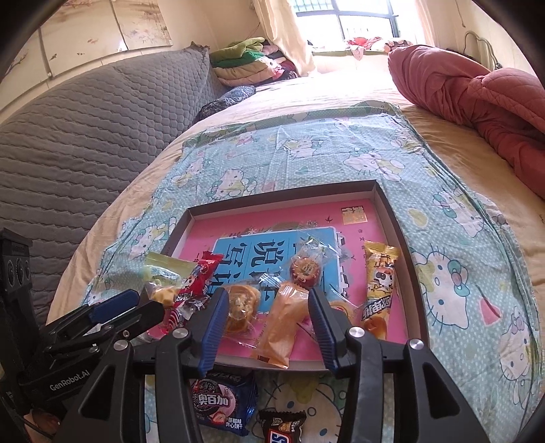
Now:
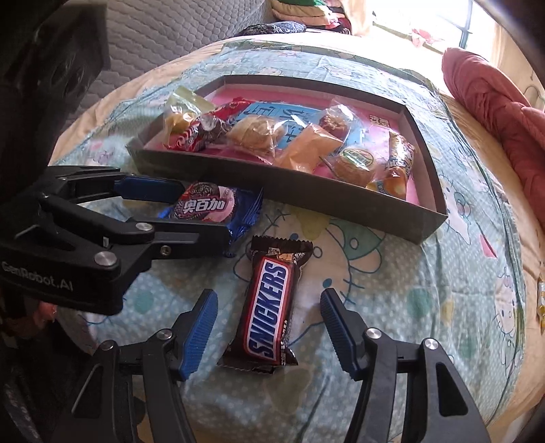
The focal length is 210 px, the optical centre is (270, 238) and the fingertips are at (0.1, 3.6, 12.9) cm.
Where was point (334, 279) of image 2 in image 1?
[329, 428]
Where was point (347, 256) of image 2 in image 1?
[338, 407]
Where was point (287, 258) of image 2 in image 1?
[286, 429]
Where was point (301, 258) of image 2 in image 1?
[297, 425]
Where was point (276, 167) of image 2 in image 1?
[259, 364]
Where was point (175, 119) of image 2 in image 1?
[159, 300]
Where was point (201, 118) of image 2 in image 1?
[180, 297]
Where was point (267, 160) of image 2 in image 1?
[250, 344]
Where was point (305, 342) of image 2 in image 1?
out of view
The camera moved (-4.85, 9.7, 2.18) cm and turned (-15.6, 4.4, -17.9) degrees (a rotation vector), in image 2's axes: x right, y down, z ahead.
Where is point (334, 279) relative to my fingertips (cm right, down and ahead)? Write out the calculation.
In image 1: (329, 428)
Lens distortion: large, but it mostly cancels out here
Without the rotation = (329, 428) rotated by (15.6, -4.4, 17.9) degrees = (261, 347)
Disparity in x = 261 - 334 = -73 px
Pixels from centre = 261 - 270 = -9 px
Depth = (focal length * move right - pixels from centre * move ahead) / disparity = (210 * (-4.85) - (-9) * 2.18) / (-73) = (-1018.5 - (-19.62)) / (-73) = -998.88 / (-73) = 13.7 cm
Right of the camera ~ 4.4 cm
Down from the camera ~ 2.8 cm
Offset = (right, down, depth) - fingertips = (4.4, 2.8, 13.7) - (0.1, 3.6, 12.9) = (4.3, -0.8, 0.8) cm
Between the fingers? maybe
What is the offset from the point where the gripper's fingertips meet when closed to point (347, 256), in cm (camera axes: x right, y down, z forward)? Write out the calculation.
In image 1: (338, 407)
Lens distortion: too large to triangulate
Depth ~ 13.8 cm
Right of the camera ~ 5.4 cm
Down from the camera ~ 1.2 cm
Offset = (right, down, depth) - fingertips = (5.4, 1.2, 13.8) - (0.1, 3.6, 12.9) = (5.3, -2.4, 0.9) cm
Between the fingers? no
